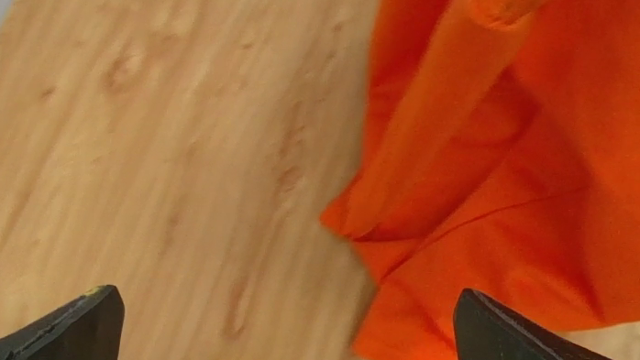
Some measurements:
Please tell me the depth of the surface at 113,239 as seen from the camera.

Its depth is about 49.9 cm.

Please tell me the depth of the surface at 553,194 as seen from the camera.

Its depth is about 43.0 cm.

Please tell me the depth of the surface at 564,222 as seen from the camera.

Its depth is about 42.3 cm.

